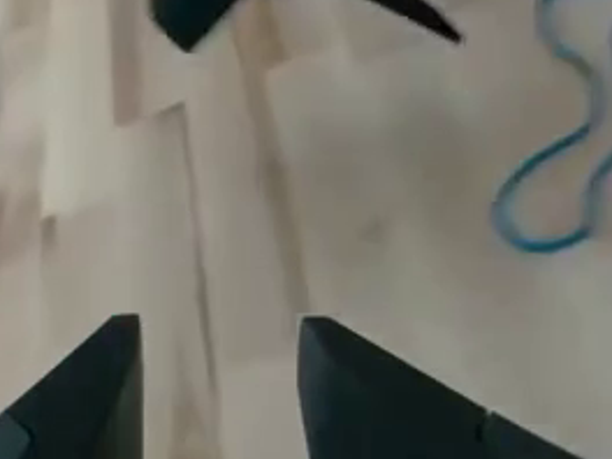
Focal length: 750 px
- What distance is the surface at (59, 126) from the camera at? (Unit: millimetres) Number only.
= 413
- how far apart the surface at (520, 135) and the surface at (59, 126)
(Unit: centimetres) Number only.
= 24.3
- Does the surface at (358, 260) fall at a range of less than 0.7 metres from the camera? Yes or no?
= Yes.
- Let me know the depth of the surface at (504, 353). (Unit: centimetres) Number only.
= 27.7
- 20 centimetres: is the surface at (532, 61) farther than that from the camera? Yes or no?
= Yes.
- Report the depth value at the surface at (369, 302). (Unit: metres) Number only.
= 0.301
